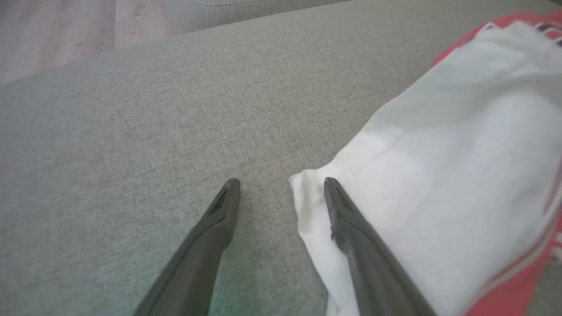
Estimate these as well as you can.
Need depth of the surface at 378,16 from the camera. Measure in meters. 0.218m
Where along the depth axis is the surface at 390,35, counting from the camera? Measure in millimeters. 189mm
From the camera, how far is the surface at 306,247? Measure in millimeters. 92mm
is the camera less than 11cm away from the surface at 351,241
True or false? true
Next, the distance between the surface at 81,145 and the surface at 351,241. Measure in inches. 6.0in
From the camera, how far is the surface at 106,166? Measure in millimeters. 112mm
